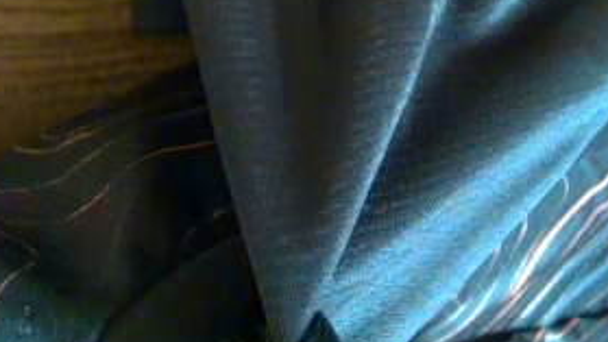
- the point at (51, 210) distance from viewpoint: 18 centimeters
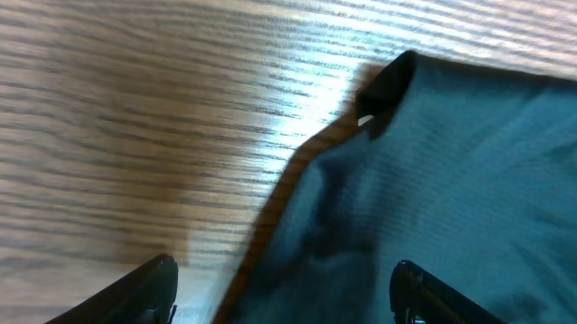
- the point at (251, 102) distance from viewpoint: 10 centimeters
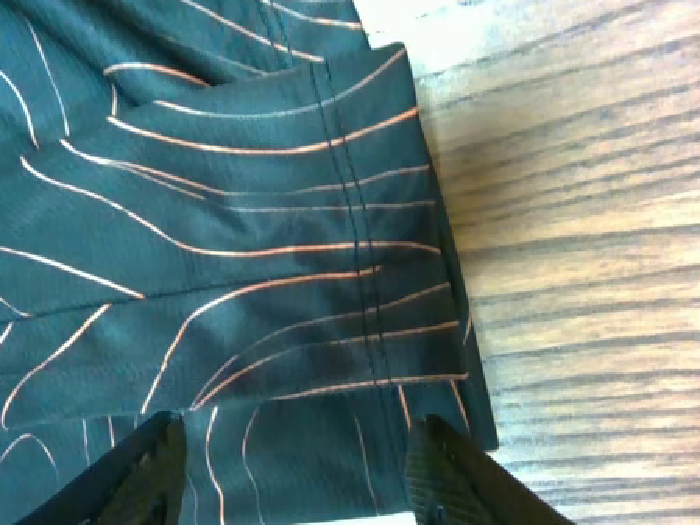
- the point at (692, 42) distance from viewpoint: 11 centimeters
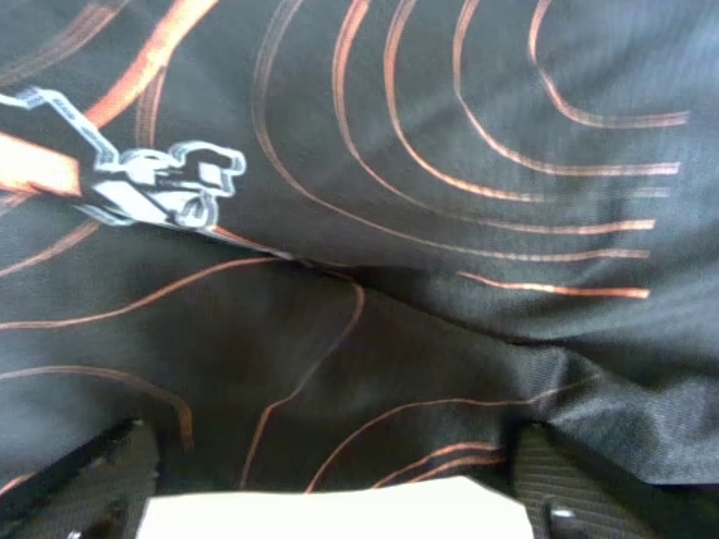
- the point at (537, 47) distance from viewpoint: 9 centimeters
